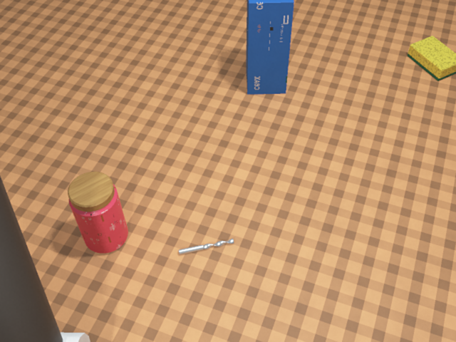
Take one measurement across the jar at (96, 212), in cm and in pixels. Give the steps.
Physical span: about 6.5 cm
Edges: (76, 219), (120, 204)
Apparent span = sqrt((120 - 76)^2 + (219 - 204)^2) = 46 px
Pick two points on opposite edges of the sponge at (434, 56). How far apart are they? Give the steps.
Physical span: about 6.6 cm
Edges: (424, 70), (444, 45)
Apparent span = sqrt((444 - 424)^2 + (70 - 45)^2) = 32 px
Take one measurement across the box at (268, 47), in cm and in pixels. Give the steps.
Physical span: about 7.7 cm
Edges: (247, 47), (289, 47)
Apparent span = 289 - 247 = 42 px
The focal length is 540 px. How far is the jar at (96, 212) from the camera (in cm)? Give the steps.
Depth = focal length * physical span / apparent span = 540 * 6.5 / 46 = 76.3 cm
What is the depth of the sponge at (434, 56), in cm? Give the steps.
Depth = focal length * physical span / apparent span = 540 * 6.6 / 32 = 111.4 cm
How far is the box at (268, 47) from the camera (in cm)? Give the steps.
Depth = focal length * physical span / apparent span = 540 * 7.7 / 42 = 99.0 cm
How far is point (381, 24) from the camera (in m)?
1.199
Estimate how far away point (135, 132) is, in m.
1.001
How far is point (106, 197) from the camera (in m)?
0.750
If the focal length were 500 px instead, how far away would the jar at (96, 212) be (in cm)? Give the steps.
Depth = focal length * physical span / apparent span = 500 * 6.5 / 46 = 70.7 cm
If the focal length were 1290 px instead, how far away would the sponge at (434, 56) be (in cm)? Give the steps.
Depth = focal length * physical span / apparent span = 1290 * 6.6 / 32 = 266.1 cm
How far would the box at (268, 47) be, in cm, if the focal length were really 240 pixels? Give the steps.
Depth = focal length * physical span / apparent span = 240 * 7.7 / 42 = 44.0 cm
